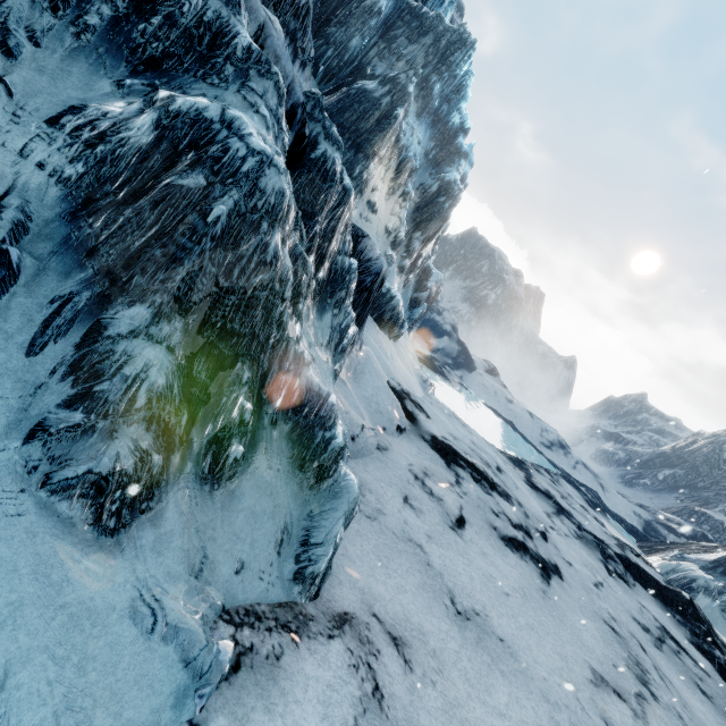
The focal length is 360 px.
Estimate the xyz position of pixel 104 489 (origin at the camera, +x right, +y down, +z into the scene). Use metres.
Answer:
(-1.56, 0.76, 2.19)

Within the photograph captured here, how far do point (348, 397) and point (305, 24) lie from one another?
47.0 ft

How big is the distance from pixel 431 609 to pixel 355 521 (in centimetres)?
153

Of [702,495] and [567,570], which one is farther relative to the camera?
[702,495]

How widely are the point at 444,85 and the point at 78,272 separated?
68.6 feet

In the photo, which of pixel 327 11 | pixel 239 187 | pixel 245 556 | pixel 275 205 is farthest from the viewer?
pixel 327 11

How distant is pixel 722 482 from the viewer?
53844 mm

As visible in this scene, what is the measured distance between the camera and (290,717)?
2.59 meters

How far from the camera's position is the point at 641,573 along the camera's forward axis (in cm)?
1385

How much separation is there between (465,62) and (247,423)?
21.8 metres

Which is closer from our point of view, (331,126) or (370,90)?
(331,126)

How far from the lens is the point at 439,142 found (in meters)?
19.1

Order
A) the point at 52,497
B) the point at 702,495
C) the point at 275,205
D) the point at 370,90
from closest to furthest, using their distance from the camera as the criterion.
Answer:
the point at 52,497 < the point at 275,205 < the point at 370,90 < the point at 702,495

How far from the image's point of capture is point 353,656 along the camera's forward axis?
3414 millimetres

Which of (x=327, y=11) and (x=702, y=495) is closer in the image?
(x=327, y=11)

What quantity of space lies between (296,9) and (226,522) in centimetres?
1679

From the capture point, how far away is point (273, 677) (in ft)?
8.87

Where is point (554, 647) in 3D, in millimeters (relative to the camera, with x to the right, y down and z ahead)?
(3318, 4932, 6301)

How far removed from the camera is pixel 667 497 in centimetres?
5416

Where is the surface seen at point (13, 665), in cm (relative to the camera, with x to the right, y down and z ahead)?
(-160, 139, 166)

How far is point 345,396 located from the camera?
25.8 ft

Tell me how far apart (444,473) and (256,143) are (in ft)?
27.8

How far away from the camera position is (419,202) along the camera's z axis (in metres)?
19.0
